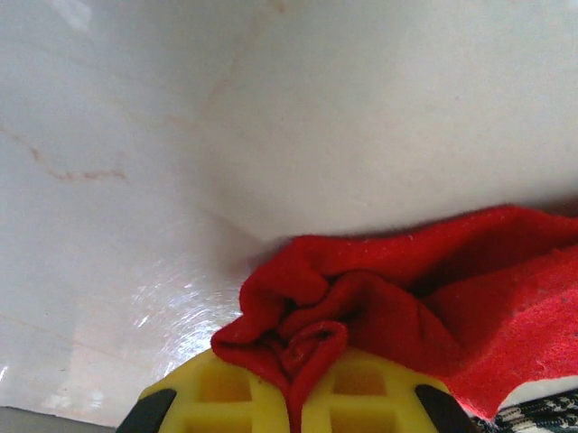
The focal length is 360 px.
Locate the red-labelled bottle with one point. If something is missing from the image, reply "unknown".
unknown
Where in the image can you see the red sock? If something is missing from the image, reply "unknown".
(x=405, y=307)
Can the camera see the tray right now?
no
